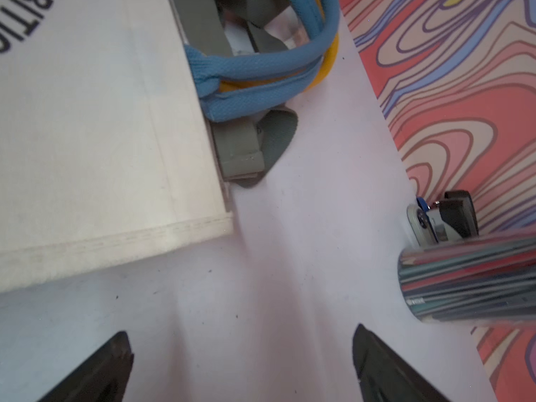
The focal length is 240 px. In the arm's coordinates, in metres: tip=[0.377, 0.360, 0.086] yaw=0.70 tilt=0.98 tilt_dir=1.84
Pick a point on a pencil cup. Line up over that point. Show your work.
Pencil cup: pixel (519, 279)
Where the gripper would land: (188, 333)
Gap right in the image: about 0.252 m
Gap up in the image: about 0.039 m
Image right, in the arm's axes = (cos(yaw), sin(yaw)) = (cos(0.70), sin(0.70)) = (0.765, 0.644)
Image up, in the arm's axes = (-sin(yaw), cos(yaw)) = (-0.644, 0.765)
Move = gap right * image right + gap up * image up = 0.252 * (0.765, 0.644) + 0.039 * (-0.644, 0.765) = (0.168, 0.192) m
Goal = tip + move = (0.377, 0.360) + (0.168, 0.192) = (0.545, 0.552) m
Length of the move = sqrt(0.168^2 + 0.192^2) = 0.255 m
Lined up to begin with (within 0.02 m)? 0.255 >= 0.02, so no
